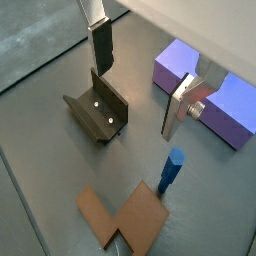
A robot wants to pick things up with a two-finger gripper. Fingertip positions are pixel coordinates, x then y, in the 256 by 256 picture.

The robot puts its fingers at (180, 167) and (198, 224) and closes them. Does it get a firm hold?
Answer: No

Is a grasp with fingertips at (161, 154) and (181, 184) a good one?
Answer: Yes

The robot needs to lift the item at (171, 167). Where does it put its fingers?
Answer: [[158, 158], [183, 179]]

